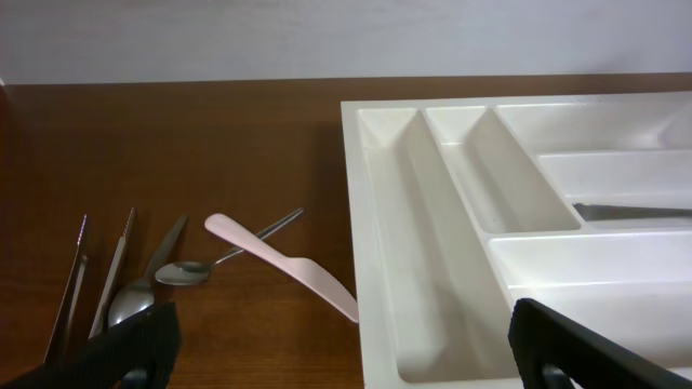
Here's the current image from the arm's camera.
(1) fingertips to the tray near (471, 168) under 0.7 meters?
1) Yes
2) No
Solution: 1
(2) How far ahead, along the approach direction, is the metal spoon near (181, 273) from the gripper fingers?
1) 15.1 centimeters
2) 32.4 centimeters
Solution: 1
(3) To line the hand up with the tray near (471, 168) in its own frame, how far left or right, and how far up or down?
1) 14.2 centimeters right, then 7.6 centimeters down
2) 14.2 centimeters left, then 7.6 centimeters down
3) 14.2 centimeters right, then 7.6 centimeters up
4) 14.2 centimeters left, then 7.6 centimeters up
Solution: 1
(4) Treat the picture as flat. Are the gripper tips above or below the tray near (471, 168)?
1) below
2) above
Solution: 1
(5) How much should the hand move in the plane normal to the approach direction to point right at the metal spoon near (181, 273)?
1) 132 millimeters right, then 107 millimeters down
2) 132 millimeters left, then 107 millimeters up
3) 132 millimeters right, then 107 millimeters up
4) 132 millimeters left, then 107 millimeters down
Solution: 4
